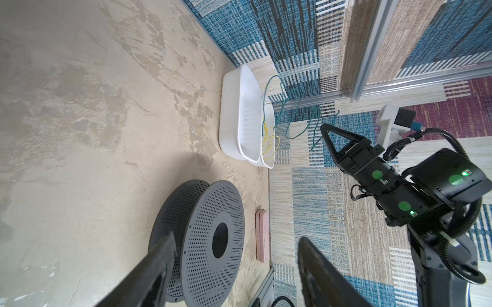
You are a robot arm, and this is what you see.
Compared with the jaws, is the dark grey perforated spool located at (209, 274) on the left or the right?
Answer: Left, judging by the image.
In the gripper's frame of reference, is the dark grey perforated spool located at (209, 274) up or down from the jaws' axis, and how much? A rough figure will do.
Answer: The gripper should go 0.20 m down.
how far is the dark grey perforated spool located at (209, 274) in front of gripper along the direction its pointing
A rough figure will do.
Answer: That'd be 0.10 m.
